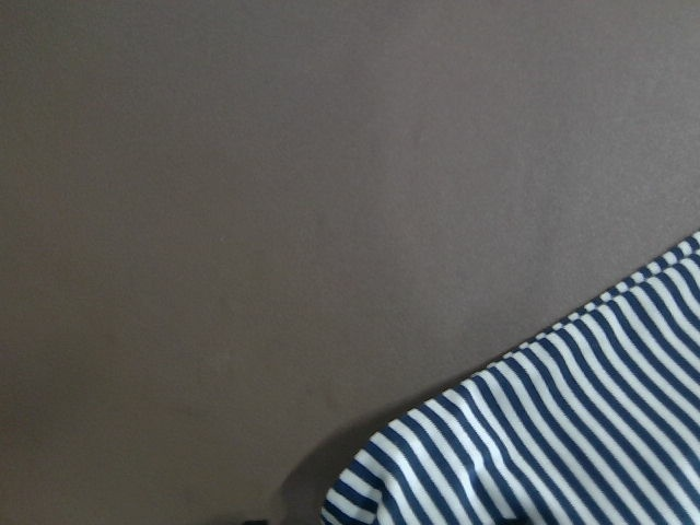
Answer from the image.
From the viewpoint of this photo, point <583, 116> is seventeen centimetres away.
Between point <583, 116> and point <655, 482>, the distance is eleven centimetres.
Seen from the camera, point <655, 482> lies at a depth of fifteen centimetres.
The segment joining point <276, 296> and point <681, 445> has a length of thirteen centimetres.
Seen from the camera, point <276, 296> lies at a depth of sixteen centimetres.
